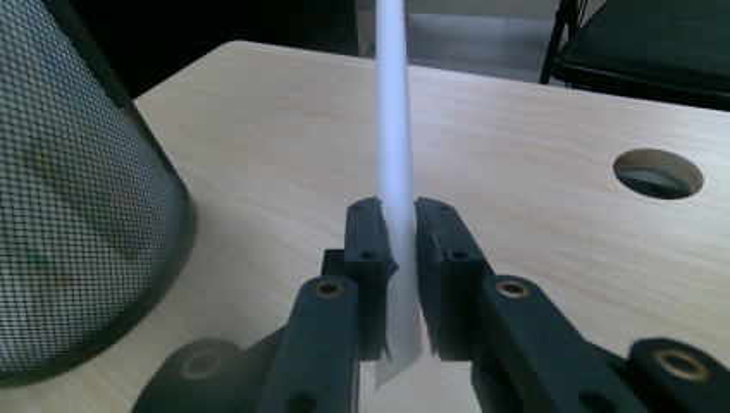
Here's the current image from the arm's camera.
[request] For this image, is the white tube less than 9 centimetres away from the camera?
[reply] no
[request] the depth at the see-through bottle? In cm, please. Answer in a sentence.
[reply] The camera can't see the see-through bottle from here.
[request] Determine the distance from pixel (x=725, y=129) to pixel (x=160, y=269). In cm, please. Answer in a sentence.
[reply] They're about 41.5 centimetres apart.
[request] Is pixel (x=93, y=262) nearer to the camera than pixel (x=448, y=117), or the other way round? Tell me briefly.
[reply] Looks like pixel (x=93, y=262).
